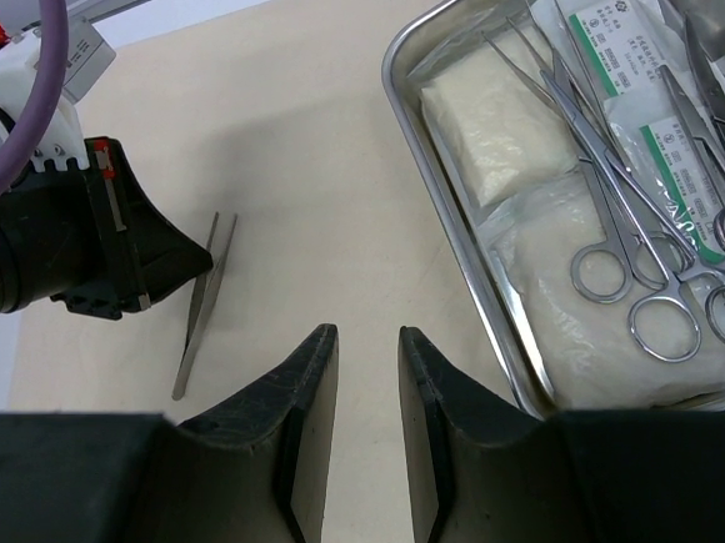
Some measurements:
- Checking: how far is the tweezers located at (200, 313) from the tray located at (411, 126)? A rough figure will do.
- Roughly 0.21 m.
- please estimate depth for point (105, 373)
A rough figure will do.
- Its depth is about 0.40 m.
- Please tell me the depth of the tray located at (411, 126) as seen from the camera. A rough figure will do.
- About 0.27 m from the camera.
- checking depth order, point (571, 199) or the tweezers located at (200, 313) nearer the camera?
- Looks like point (571, 199).
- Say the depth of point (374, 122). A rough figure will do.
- That's 0.32 m.
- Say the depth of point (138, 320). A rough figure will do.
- It's about 0.39 m away.
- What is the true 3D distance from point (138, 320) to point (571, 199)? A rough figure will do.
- Approximately 0.33 m.
